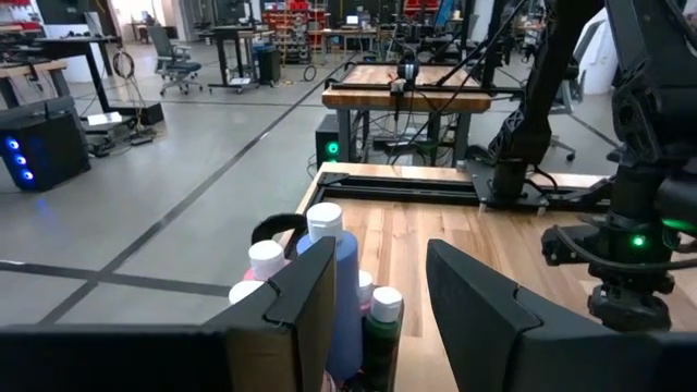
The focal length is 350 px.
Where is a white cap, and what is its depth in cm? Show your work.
Pixel: (386, 304)
Opposite edges: (383, 322), (389, 288)
Size in the image = √((389 - 383)² + (322 - 288)²) = 35 px
Actual size ≈ 3.2 cm
Depth = focal length × actual size / size in the image = 350 × 3.2 / 35 = 32.0 cm
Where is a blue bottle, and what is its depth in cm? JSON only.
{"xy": [325, 222], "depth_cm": 26.8}
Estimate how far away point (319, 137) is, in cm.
222.5
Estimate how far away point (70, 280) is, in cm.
175.7
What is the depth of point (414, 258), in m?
0.546
